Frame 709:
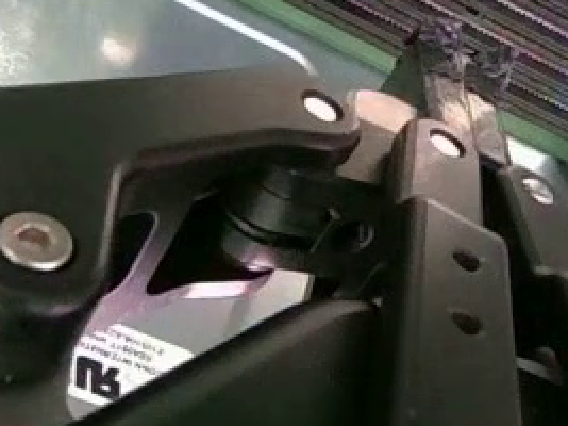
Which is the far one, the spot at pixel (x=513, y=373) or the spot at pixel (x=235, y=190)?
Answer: spot at pixel (x=235, y=190)
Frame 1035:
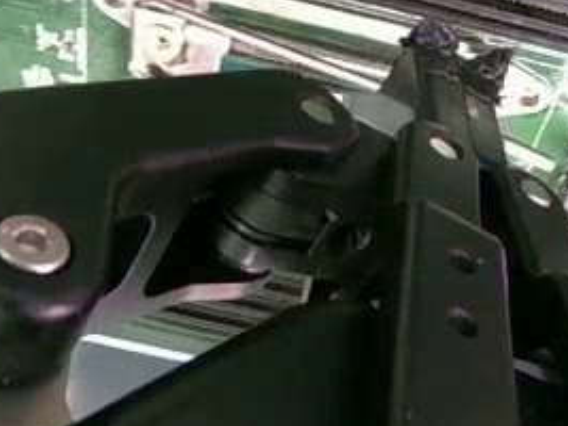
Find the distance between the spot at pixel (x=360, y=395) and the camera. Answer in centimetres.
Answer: 7.7
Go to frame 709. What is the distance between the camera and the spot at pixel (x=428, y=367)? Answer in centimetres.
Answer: 7.4
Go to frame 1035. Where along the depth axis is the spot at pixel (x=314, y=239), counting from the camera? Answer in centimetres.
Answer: 11.0
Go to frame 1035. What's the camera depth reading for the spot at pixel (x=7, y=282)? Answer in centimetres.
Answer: 7.0
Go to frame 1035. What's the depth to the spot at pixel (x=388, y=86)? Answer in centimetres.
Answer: 14.7
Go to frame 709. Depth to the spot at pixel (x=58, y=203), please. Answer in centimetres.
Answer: 7.9
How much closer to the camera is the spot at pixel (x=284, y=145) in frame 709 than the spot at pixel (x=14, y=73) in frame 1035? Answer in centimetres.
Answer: 10.3
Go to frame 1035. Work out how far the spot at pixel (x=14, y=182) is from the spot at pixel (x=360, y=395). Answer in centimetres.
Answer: 3.7
